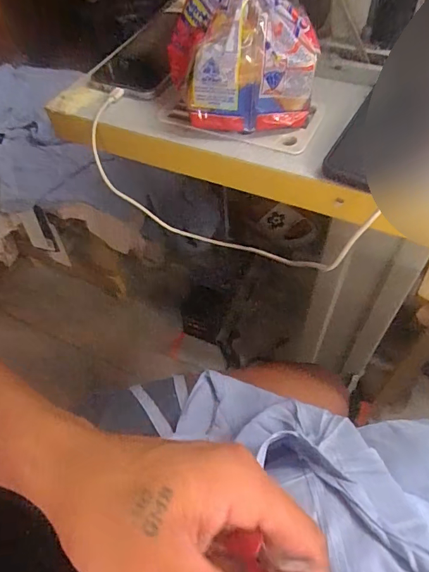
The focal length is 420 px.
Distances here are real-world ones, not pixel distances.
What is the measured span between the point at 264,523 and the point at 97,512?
0.07 metres

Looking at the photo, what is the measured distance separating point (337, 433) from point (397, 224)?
0.598 ft

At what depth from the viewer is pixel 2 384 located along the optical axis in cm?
27.1

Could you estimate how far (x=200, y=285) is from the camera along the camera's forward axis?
1.14 m

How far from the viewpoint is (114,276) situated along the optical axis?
3.281 ft

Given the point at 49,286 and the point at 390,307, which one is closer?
the point at 390,307

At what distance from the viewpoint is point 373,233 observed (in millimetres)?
501

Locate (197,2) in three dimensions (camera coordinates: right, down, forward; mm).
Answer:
(-14, -232, 330)

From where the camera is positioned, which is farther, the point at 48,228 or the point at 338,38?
the point at 48,228

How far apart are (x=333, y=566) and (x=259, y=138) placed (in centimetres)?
33.3

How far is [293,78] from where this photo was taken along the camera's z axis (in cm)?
33.1

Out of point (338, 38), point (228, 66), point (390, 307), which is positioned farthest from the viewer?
point (390, 307)

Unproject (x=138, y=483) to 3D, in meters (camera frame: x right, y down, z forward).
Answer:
(-0.034, 0.088, 0.194)

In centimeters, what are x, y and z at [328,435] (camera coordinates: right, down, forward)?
(9.6, 12.6, 35.9)

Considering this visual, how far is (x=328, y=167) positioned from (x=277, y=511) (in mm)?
252

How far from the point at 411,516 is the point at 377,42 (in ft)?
1.53

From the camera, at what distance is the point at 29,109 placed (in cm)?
78.2

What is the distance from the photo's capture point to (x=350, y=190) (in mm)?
332

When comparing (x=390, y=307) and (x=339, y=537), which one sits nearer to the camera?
(x=339, y=537)

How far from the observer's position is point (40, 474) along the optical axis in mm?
210

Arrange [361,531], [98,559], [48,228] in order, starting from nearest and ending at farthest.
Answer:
[98,559] → [361,531] → [48,228]

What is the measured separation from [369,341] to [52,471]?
1.748 ft

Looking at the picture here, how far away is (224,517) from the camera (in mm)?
191
